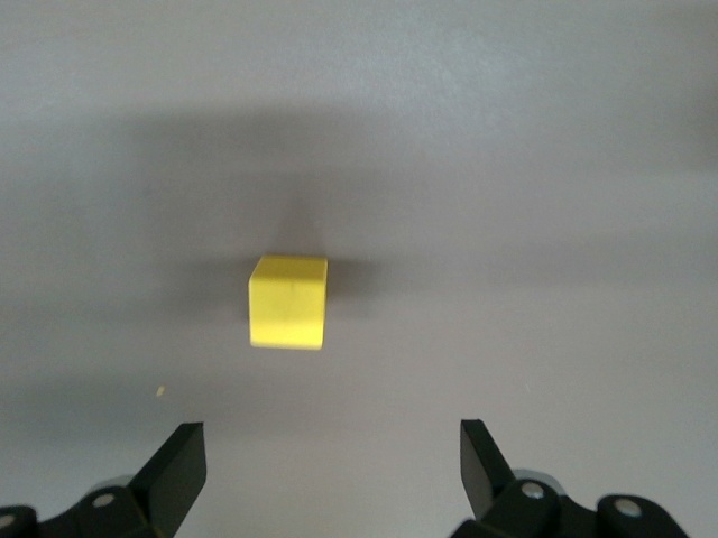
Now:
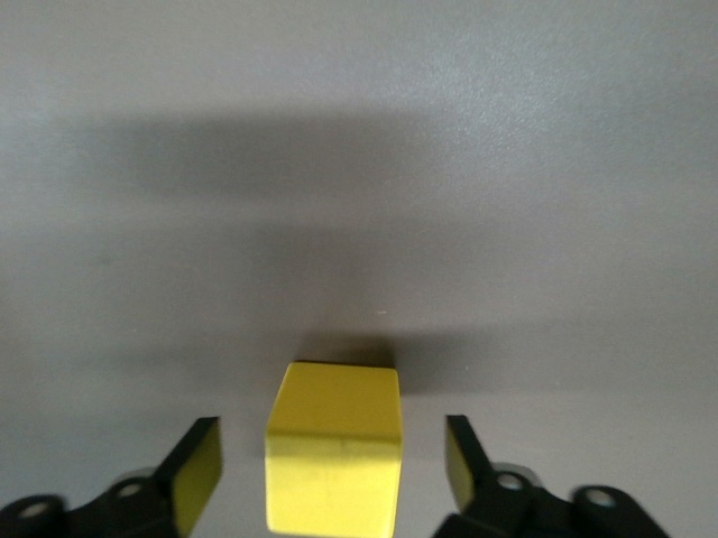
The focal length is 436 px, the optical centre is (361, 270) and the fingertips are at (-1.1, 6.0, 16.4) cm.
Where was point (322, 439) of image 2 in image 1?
[281, 284]
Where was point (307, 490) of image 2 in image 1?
[273, 314]
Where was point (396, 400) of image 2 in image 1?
[324, 268]
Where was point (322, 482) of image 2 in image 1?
[281, 311]
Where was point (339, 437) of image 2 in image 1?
[290, 281]
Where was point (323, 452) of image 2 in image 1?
[281, 290]
